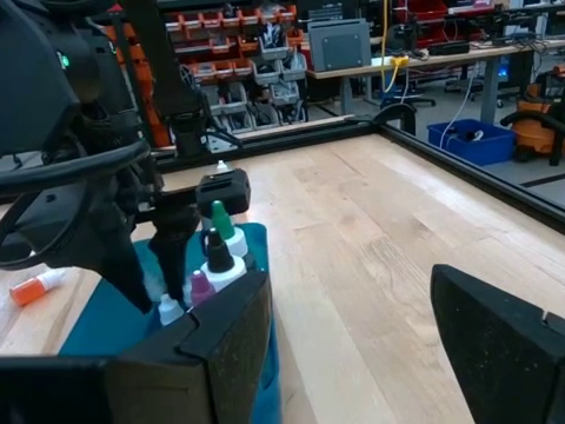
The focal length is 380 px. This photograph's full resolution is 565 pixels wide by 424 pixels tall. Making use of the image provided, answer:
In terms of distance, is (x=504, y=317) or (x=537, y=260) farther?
(x=537, y=260)

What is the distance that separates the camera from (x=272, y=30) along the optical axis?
6.752ft

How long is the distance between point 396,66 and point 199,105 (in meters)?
1.899

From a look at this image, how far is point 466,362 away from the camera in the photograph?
8.1 cm

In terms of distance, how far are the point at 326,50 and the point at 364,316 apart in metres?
2.135

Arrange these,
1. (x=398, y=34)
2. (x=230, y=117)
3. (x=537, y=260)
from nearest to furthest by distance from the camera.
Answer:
(x=537, y=260) < (x=230, y=117) < (x=398, y=34)

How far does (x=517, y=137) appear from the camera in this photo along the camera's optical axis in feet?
8.012

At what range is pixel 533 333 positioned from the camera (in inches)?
2.38

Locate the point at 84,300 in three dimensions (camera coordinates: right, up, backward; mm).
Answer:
(-196, -89, -395)

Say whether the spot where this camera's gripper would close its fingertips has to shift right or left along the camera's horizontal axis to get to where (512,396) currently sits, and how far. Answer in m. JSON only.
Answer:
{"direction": "right", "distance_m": 0.021}

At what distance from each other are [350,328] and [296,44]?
2134 millimetres

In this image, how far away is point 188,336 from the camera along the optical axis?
65mm

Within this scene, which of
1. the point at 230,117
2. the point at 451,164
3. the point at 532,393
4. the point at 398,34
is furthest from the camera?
the point at 398,34

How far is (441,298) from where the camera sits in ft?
0.307

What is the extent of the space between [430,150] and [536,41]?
9.209 feet

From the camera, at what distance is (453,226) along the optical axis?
40.9 centimetres

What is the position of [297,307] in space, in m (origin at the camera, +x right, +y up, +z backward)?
(0.014, -0.085, -0.336)

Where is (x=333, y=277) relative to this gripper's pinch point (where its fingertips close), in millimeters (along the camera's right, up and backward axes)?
(30, -45, -258)

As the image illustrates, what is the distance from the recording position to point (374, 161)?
615 millimetres

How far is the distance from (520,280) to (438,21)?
3.687 metres

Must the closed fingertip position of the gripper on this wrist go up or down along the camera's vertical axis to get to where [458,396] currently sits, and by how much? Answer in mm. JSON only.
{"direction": "down", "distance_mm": 101}

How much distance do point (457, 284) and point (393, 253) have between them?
0.308m

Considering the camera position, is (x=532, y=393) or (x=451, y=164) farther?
(x=451, y=164)

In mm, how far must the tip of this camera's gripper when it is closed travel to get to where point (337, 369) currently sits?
191

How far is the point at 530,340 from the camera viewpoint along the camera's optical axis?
60mm

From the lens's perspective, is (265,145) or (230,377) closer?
(230,377)

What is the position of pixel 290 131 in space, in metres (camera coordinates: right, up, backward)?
(0.018, 0.164, -0.774)
